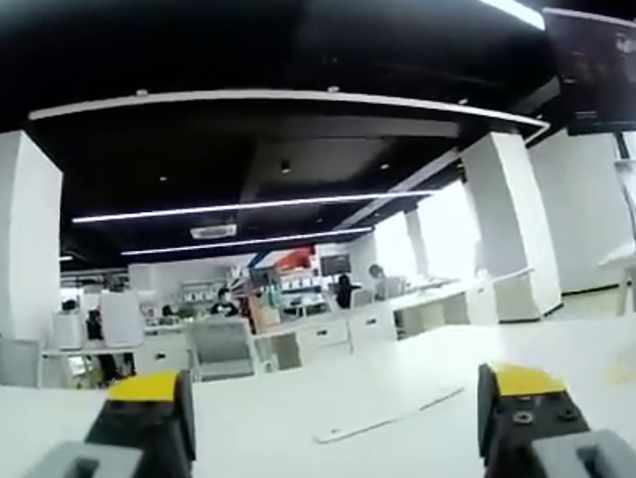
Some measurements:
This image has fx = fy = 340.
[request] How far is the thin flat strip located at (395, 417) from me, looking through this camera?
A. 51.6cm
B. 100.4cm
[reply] A
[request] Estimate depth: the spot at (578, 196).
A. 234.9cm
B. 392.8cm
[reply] B
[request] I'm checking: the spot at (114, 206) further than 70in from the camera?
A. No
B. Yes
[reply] B
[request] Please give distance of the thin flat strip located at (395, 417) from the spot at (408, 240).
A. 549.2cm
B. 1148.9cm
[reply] A
